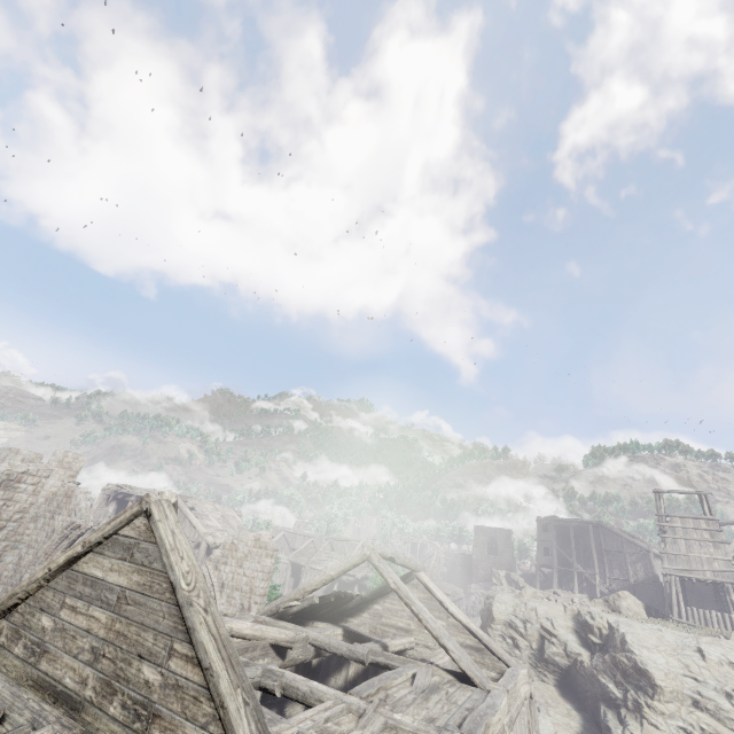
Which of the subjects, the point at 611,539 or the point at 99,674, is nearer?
the point at 99,674

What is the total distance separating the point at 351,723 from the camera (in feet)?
23.6

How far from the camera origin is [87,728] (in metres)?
5.05

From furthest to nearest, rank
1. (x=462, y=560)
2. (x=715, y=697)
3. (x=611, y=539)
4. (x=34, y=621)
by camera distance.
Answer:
(x=462, y=560) > (x=611, y=539) > (x=715, y=697) > (x=34, y=621)

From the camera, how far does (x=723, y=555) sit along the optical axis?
77.4 feet

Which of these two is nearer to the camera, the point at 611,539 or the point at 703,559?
the point at 703,559

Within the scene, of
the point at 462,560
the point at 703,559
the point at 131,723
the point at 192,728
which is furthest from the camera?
the point at 462,560

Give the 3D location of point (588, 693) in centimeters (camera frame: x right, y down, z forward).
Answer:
(1125, 1654, 1861)

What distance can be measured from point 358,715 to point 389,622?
10051 millimetres

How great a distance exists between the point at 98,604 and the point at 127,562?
765 mm

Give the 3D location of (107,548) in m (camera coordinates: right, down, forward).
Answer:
(-4.68, 3.27, 6.61)

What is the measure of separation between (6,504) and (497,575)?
47.6 meters

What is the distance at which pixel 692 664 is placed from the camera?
17141mm

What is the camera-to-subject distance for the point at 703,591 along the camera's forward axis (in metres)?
30.1

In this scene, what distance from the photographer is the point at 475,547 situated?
6025 centimetres

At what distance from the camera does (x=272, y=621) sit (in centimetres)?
1389

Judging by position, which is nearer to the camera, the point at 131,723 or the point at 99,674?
the point at 131,723

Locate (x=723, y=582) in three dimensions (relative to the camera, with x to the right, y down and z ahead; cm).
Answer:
(2227, 1345, 2295)

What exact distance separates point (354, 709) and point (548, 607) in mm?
20734

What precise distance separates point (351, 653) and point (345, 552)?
1909 inches

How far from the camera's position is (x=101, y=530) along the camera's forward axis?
266 inches

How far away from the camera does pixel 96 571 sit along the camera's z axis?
21.2 ft

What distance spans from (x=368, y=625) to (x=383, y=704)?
32.5ft
